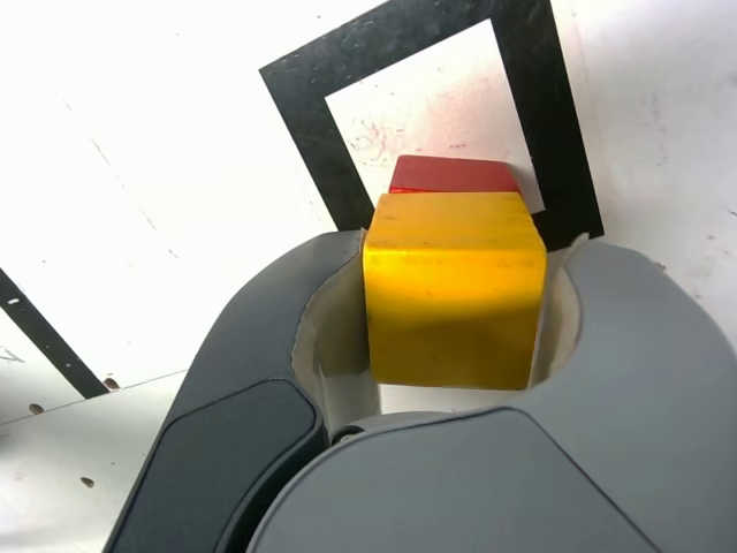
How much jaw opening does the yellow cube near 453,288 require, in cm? 3.8
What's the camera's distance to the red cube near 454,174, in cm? 15.1
